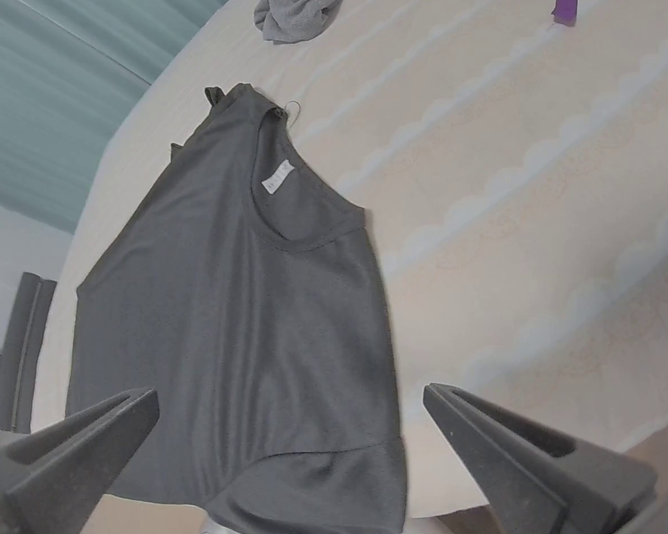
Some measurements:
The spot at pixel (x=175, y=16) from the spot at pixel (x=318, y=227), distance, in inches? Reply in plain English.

The segment joining the spot at pixel (x=175, y=16) and the spot at pixel (x=318, y=227) has a length of 63.2 in.

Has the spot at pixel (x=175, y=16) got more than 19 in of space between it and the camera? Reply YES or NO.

YES

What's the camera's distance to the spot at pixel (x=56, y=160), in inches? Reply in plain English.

Along the camera's viewing axis, the spot at pixel (x=56, y=160) is 53.7 in out.

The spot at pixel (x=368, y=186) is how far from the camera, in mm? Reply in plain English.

The z-distance from the camera to the spot at pixel (x=368, y=186) is 205 mm.

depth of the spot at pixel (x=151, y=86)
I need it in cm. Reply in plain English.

The spot at pixel (x=151, y=86) has a depth from the camera of 98.4 cm.

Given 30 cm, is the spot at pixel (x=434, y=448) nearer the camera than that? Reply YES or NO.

YES

